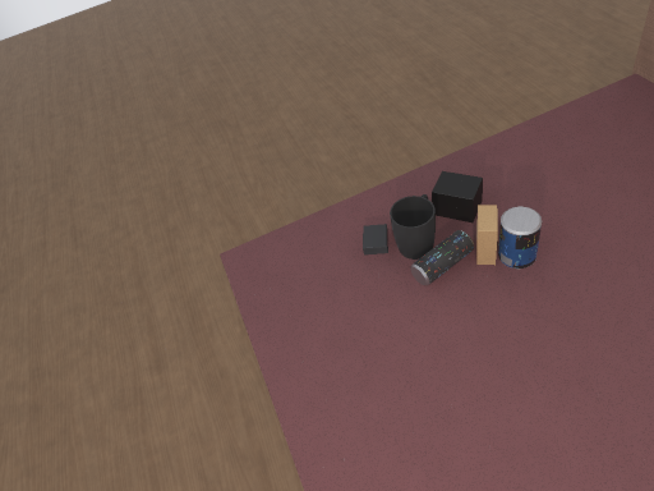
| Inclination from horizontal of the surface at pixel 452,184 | 0 deg |
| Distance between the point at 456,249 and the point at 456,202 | 5.0 inches |
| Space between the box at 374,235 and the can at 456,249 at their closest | 3.2 inches |
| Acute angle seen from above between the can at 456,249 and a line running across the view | 37 deg |
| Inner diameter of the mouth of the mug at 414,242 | 3.3 inches |
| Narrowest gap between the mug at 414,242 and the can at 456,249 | 0.5 inches |
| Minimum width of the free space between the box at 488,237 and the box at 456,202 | 1.9 inches |
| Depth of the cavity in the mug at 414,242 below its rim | 4.1 inches |
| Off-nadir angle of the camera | 43 deg |
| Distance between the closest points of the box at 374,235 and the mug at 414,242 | 0.8 inches |
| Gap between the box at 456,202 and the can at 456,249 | 2.5 inches |
